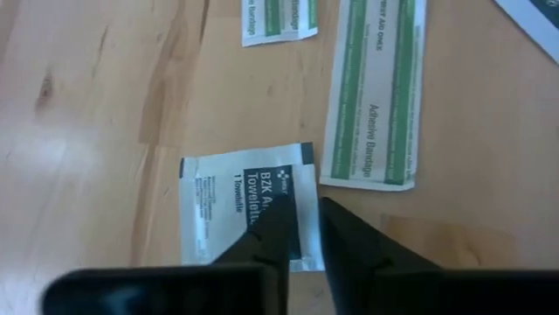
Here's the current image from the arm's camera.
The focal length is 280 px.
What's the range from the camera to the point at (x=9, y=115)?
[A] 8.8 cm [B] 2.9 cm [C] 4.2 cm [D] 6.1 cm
[A]
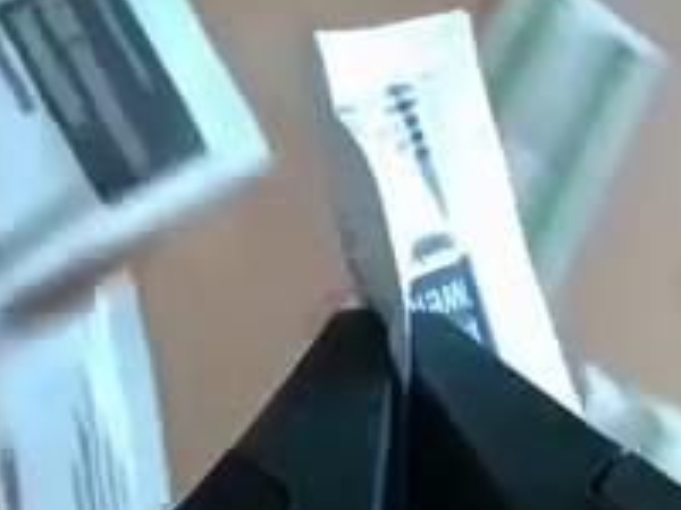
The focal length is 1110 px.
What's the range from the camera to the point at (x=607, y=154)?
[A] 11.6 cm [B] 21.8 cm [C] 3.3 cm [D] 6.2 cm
[B]
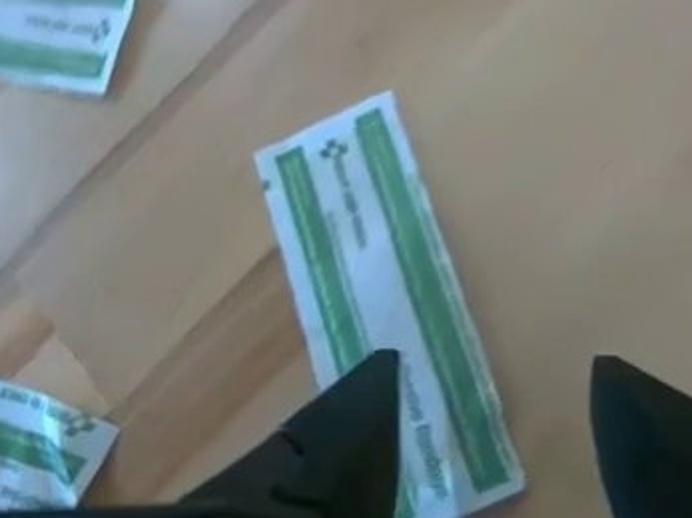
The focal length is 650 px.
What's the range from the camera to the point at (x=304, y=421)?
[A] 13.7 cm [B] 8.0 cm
[B]
